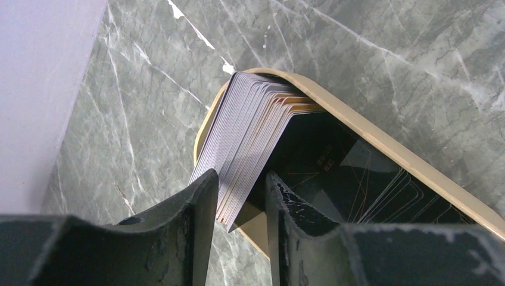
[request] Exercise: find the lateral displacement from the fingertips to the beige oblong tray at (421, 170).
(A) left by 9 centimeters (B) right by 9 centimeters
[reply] (B)
